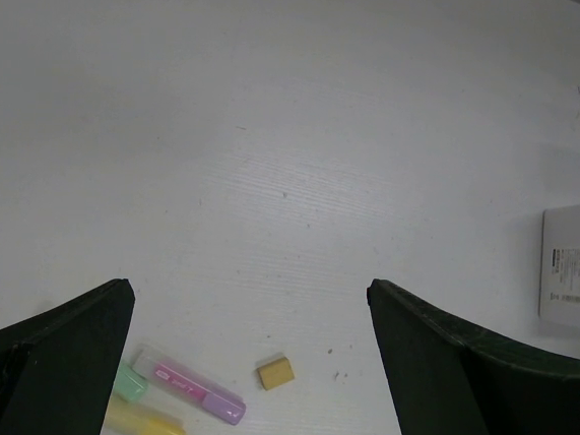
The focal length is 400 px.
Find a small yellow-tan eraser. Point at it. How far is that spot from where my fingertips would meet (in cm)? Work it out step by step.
Where the fingertips would meet: pixel (250, 288), depth ≈ 14.9 cm
Small yellow-tan eraser: pixel (275, 373), depth ≈ 40.0 cm
Forward = object depth - fingertip depth = 40.0 - 14.9 = 25.1 cm
Right of the fingertips ≈ 1.6 cm
Down from the fingertips ≈ 11.4 cm
Total distance = sqrt(forward^2 + right^2 + down^2) = sqrt(25.1^2 + 1.6^2 + 11.4^2) = 27.6 cm
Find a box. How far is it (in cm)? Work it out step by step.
Location: (564, 302)
Edge pixels: (563, 207), (563, 323)
Span in the image = 323 - 207 = 116 px
Actual span ≈ 13.9 cm
Depth = focal length * actual span / span in the image = 400 * 13.9 / 116 = 47.9 cm
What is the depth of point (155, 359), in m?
0.374
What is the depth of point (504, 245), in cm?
48.5
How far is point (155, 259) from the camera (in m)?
0.385
